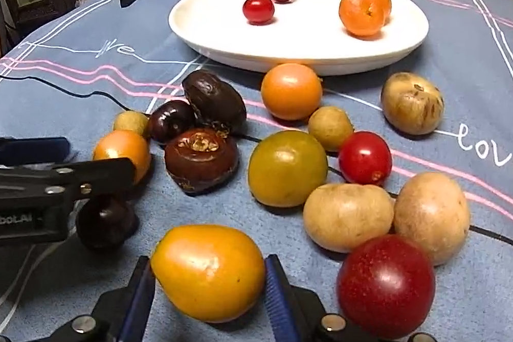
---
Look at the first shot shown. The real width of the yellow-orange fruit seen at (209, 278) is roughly 3.9 centimeters.
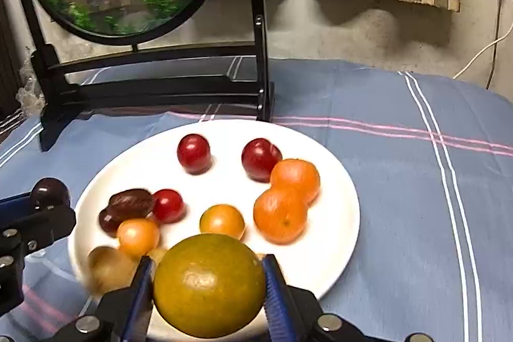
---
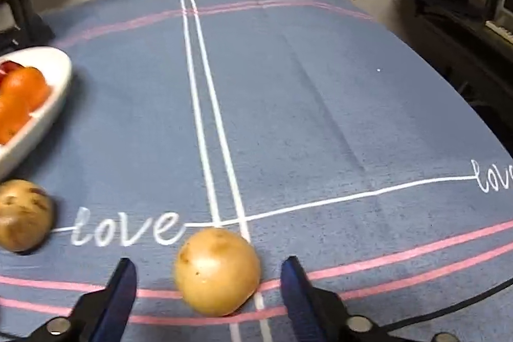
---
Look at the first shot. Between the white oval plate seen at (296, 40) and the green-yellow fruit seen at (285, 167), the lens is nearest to the green-yellow fruit.
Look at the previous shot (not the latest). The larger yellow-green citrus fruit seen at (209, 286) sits 9.6 centimeters from the camera.
